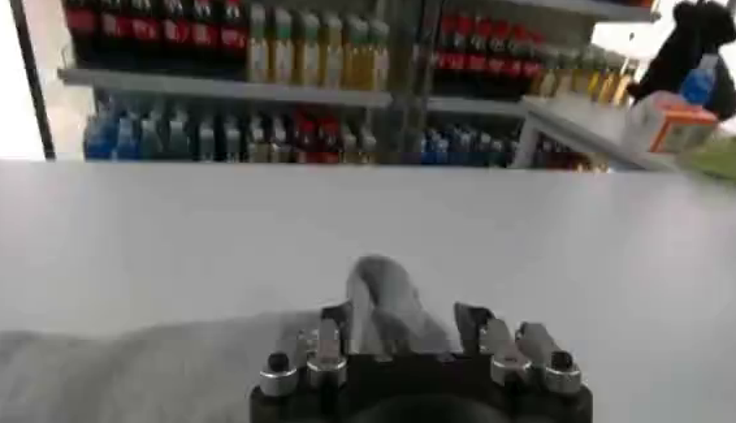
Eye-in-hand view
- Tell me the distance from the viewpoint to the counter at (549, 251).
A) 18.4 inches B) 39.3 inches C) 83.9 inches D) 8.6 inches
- A) 18.4 inches
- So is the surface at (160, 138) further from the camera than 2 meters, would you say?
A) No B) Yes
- A) No
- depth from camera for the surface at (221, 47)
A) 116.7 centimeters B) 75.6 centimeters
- A) 116.7 centimeters
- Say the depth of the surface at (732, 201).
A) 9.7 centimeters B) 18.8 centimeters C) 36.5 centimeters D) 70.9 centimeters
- D) 70.9 centimeters
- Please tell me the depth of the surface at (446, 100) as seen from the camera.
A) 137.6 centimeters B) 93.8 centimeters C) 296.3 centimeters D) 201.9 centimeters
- A) 137.6 centimeters
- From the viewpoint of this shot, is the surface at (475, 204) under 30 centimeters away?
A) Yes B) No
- B) No
